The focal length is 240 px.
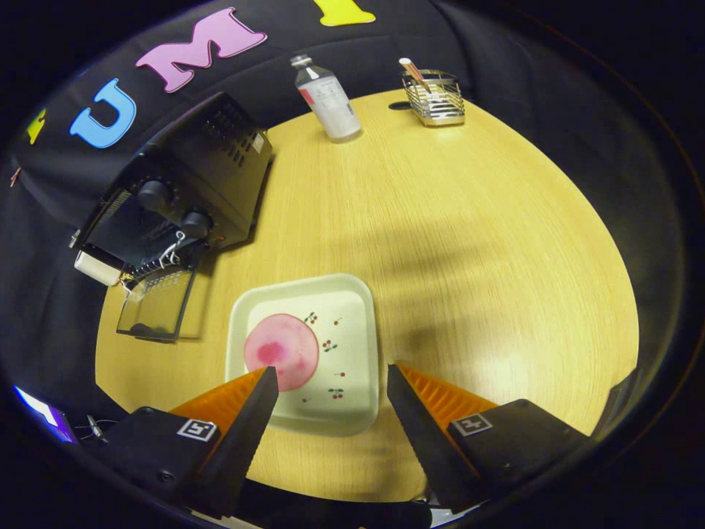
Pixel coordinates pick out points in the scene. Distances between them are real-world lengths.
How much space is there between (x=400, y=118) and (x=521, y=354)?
0.428 m

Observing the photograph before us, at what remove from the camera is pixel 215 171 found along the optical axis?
0.223m

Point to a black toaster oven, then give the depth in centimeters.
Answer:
[186, 187], 18.8 centimeters

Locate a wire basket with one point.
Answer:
(435, 95)

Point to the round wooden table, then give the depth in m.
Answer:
(476, 242), 0.199 m

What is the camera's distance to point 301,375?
189 millimetres

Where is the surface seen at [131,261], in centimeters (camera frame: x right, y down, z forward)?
(-43.5, -1.3, 32.6)

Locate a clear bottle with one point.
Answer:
[327, 99]

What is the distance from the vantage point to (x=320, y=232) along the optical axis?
0.871ft

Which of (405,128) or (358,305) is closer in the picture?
(358,305)

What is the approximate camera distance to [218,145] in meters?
0.231

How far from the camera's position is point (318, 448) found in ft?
0.493

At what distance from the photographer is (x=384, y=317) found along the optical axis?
0.642ft

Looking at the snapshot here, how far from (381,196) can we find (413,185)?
1.60 inches

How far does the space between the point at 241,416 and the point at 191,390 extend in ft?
0.783

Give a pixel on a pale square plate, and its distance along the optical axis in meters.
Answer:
(358,345), 0.190 meters

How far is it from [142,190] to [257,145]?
9.07 inches

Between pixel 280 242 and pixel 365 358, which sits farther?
pixel 280 242

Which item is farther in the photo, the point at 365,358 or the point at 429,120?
the point at 429,120

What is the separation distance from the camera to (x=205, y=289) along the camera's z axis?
289 mm

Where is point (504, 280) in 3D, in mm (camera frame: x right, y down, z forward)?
(130, 13, 174)

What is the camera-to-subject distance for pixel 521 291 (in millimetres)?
165
